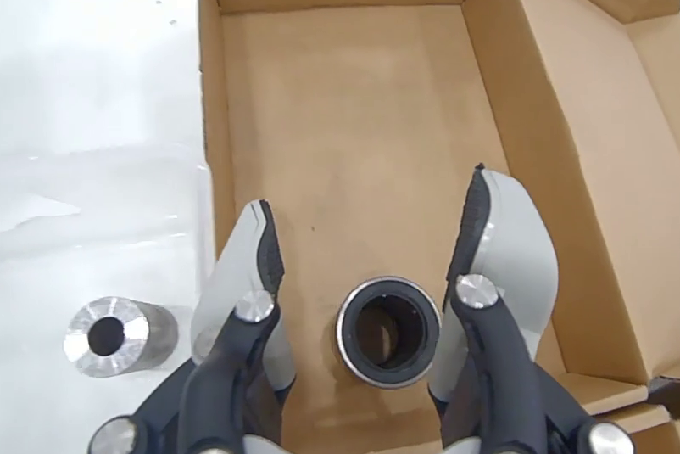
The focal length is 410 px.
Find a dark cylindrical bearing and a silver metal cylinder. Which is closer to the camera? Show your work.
Dark cylindrical bearing: pixel (388, 322), depth: about 24.1 cm
Silver metal cylinder: pixel (113, 335), depth: about 19.5 cm
Comparison: 19.5 < 24.1
Answer: silver metal cylinder
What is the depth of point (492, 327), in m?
0.081
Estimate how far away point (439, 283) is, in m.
0.270
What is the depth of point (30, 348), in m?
0.229
